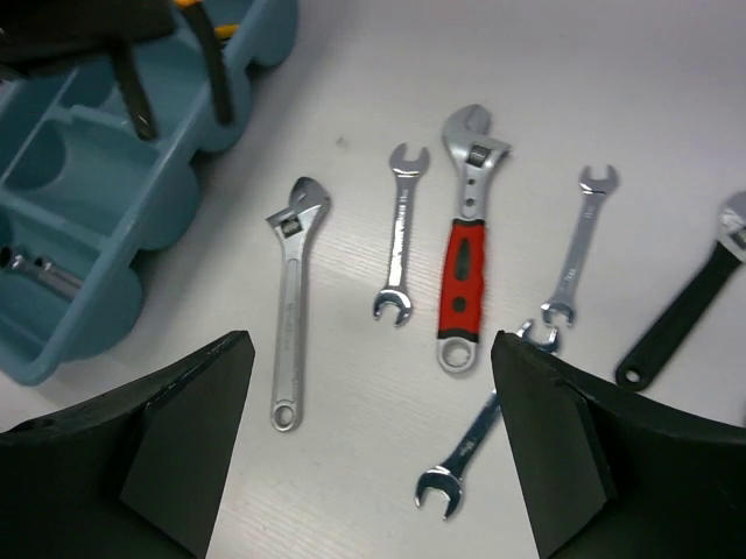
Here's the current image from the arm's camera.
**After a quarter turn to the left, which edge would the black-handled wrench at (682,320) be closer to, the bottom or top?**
top

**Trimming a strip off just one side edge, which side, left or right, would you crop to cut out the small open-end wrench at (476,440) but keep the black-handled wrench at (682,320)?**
left

